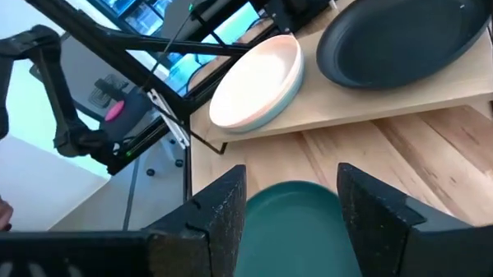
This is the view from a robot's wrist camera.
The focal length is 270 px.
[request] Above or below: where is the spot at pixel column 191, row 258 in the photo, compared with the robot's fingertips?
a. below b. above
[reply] a. below
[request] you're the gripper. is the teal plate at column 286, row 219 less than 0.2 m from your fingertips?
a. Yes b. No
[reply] b. No
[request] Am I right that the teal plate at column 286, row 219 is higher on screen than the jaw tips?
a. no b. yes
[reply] a. no
